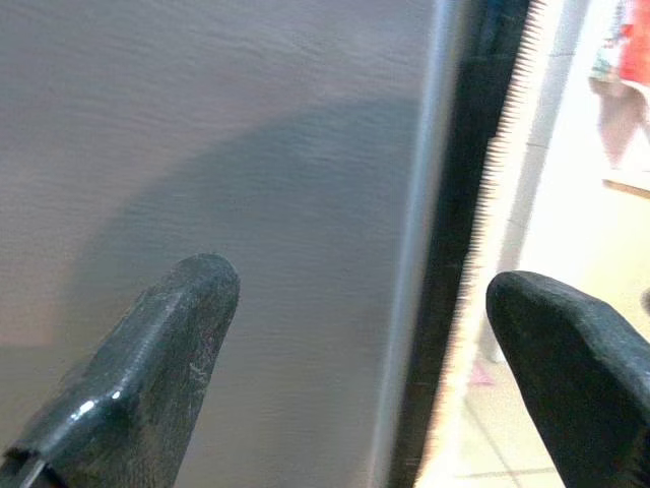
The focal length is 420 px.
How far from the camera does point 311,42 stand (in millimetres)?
126

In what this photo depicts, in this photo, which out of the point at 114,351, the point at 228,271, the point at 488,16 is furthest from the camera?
the point at 488,16

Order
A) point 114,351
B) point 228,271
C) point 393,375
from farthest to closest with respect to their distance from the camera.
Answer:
point 393,375
point 228,271
point 114,351

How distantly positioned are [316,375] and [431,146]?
10.5 cm

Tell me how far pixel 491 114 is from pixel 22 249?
0.169 m

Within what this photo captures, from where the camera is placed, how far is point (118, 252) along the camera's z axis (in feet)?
0.472

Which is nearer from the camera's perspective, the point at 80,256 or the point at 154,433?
the point at 154,433

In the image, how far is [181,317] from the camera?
69 millimetres

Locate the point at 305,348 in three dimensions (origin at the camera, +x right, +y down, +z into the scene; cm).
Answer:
(-0.9, 4.2, 17.1)

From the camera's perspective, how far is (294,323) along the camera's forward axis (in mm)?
165

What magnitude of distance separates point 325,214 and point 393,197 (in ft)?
0.085

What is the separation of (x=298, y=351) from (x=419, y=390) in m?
0.065

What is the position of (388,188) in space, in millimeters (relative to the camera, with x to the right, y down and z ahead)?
(22, -21, 149)

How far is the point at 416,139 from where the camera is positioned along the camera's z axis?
144 millimetres

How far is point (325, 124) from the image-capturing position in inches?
5.37

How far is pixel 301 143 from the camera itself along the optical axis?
13.8 centimetres

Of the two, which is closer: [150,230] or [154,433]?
[154,433]

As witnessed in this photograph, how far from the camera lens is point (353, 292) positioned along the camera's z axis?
16.4 cm

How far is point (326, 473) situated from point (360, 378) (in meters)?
0.061

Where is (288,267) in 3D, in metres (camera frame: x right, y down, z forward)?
(-0.014, 0.008, 0.155)

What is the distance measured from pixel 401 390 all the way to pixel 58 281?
148 millimetres

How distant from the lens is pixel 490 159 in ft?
0.505

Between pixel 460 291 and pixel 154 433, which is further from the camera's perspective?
pixel 460 291
